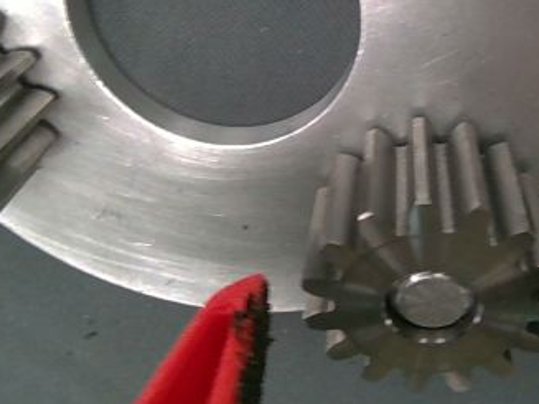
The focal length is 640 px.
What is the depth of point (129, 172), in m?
0.117
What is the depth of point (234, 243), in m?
0.123
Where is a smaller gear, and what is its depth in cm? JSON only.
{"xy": [431, 267], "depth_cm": 9.5}
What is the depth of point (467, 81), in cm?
10.6
